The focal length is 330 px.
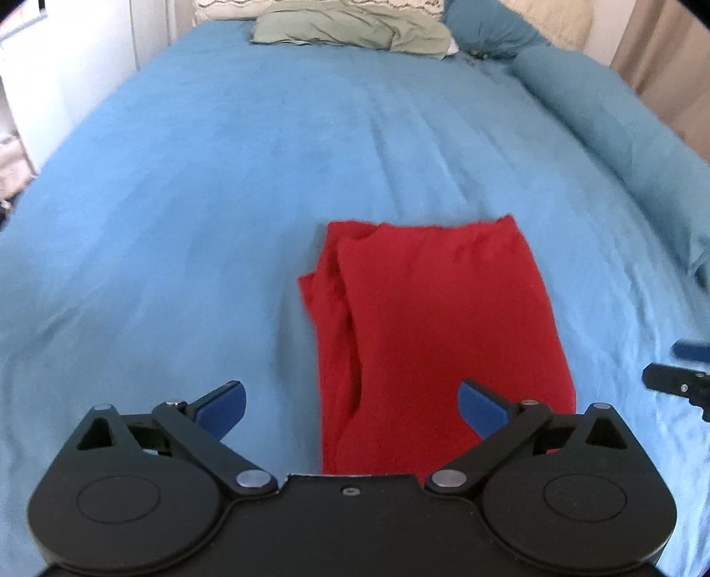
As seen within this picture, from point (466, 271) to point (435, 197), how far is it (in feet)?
0.403

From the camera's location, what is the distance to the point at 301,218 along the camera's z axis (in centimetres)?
31.8

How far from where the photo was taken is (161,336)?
232 mm

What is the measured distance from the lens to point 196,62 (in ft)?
1.881

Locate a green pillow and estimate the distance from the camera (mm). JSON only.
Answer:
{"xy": [355, 26], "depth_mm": 714}

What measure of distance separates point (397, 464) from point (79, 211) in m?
0.429

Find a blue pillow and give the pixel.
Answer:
(488, 31)

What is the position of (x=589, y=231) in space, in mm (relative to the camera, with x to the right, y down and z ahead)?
(357, -106, 392)

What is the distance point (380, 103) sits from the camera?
50.1cm

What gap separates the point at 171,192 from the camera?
31.9 centimetres

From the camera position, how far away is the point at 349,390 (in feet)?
0.720

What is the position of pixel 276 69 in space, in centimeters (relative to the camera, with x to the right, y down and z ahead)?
(-15.9, -49.6, 56.5)

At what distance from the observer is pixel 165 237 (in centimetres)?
28.4

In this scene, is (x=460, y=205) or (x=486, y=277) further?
(x=460, y=205)

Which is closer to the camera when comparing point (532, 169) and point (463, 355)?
point (463, 355)

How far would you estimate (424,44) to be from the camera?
75.2cm

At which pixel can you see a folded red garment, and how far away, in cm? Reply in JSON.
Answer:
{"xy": [439, 320], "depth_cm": 25.5}

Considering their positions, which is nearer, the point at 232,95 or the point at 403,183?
the point at 403,183

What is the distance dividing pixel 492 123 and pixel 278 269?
53.2 centimetres

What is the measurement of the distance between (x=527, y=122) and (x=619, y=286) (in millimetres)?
452

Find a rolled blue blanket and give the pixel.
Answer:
(621, 132)

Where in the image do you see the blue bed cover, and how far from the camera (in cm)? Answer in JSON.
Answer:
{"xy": [199, 187], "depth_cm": 32.9}
